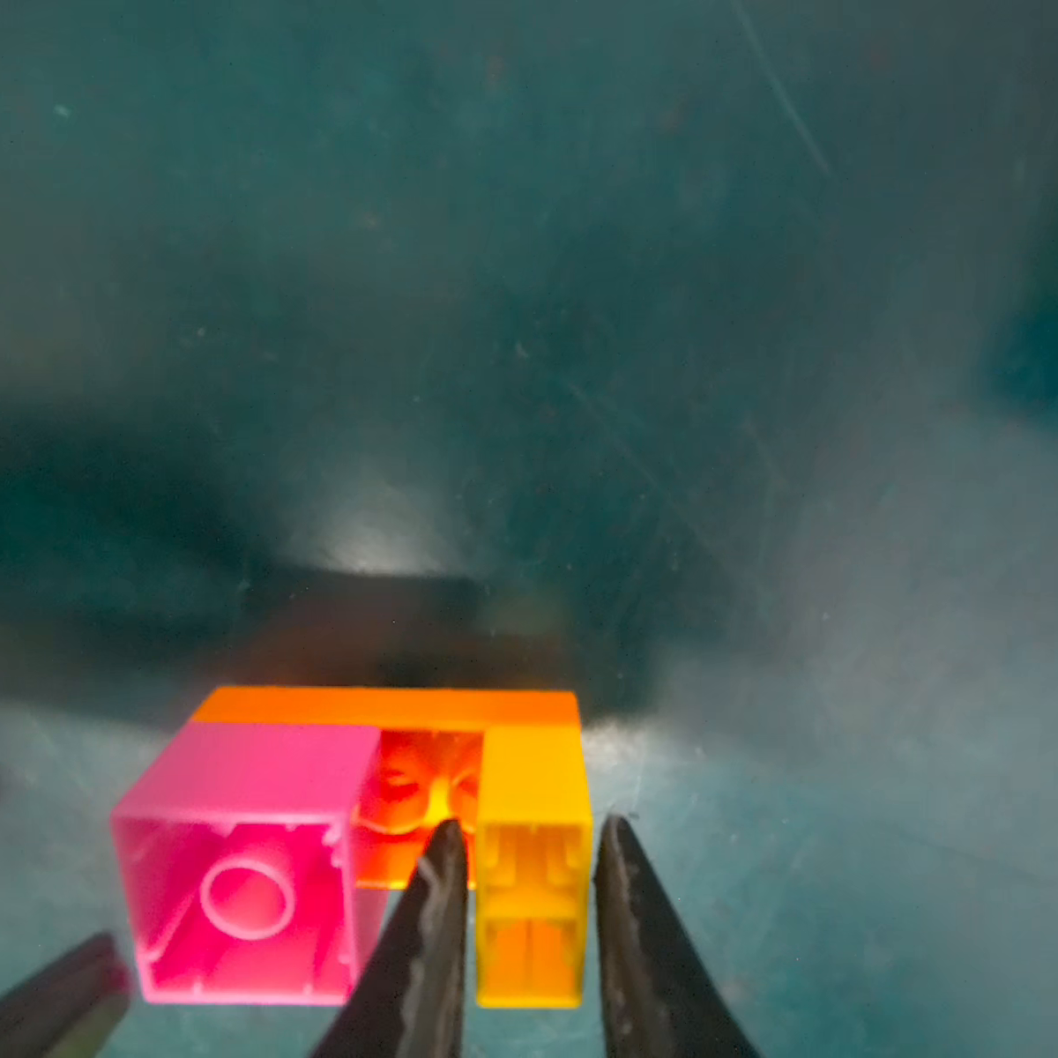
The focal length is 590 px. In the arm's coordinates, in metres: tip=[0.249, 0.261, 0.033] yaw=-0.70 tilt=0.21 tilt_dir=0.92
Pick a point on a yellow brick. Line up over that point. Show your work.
Yellow brick: at (532, 778)
Going straight down, the gripper lands at: (526, 854)
Offset right in the picture ≈ 0.001 m
Offset up in the picture ≈ 0.015 m
Picture right, in the arm's axes = (cos(yaw), sin(yaw)) = (cos(-0.70), sin(-0.70)) = (0.765, -0.644)
Picture up, in the arm's axes = (-sin(yaw), cos(yaw)) = (0.644, 0.765)
Move = offset right × picture right + offset up × picture up = 0.001 × (0.765, -0.644) + 0.015 × (0.644, 0.765) = (0.010, 0.011) m
Goal = tip + move = (0.249, 0.261) + (0.010, 0.011) = (0.259, 0.272) m
Length of the move = √(0.010² + 0.011²) = 0.015 m
Already lined up (within 0.02 m)? 0.015 < 0.02, so yes
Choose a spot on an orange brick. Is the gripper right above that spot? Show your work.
Orange brick: at (390, 705)
Going straight down, the gripper lands at: (526, 854)
Offset right in the picture ≈ -0.023 m
Offset up in the picture ≈ 0.018 m
Picture right, in the arm's axes = (cos(yaw), sin(yaw)) = (cos(-0.70), sin(-0.70)) = (0.765, -0.644)
Picture up, in the arm's axes = (-sin(yaw), cos(yaw)) = (0.644, 0.765)
Move = offset right × picture right + offset up × picture up = -0.023 × (0.765, -0.644) + 0.018 × (0.644, 0.765) = (-0.006, 0.029) m
Goal = tip + move = (0.249, 0.261) + (-0.006, 0.029) = (0.243, 0.290) m
Length of the move = √((-0.006)² + 0.029²) = 0.030 m
Lined up (within 0.02 m)? 0.030 ≥ 0.02, so no
